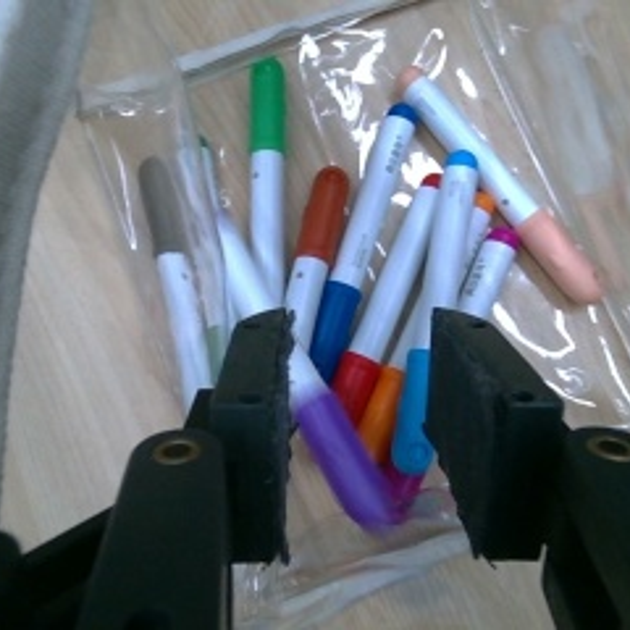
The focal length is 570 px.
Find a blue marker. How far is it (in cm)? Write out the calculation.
Location: (342, 297)
Edges: (318, 371), (402, 103)
Apparent span = √((402 − 318)² + (371 − 103)²) = 281 px
Real span ≈ 12.5 cm
Depth = focal length × real span / apparent span = 570 × 12.5 / 281 = 25.4 cm
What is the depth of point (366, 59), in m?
0.274
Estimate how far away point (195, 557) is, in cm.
5.6
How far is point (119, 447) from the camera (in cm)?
23.9
